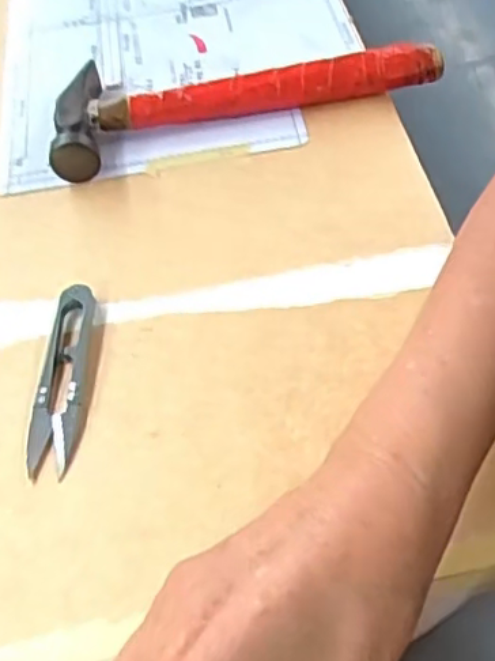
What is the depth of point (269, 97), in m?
0.490
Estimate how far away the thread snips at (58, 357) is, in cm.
36.8
